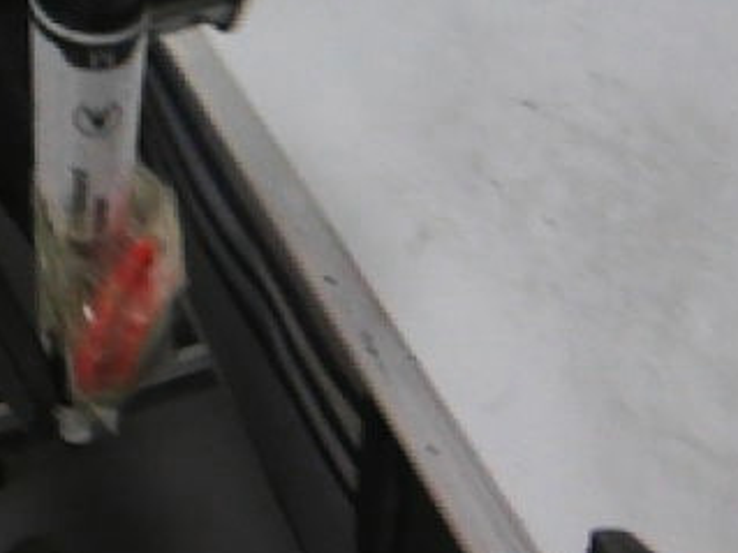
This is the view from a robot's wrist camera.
- If you measured straight from the point at (621, 45) to the point at (692, 295) with a ruler, what would you get?
- approx. 3 inches
- Distance of the point at (600, 456) from the lens?
- approx. 12 inches
- Where along the depth axis is the point at (181, 413), counting from the camera?
- approx. 51 inches
- Can you tell how far the point at (692, 295) is from the camera?
- approx. 12 inches
- How far would I have to move to get from the point at (181, 413) to the point at (364, 230) in a straight line?
- approx. 37 inches
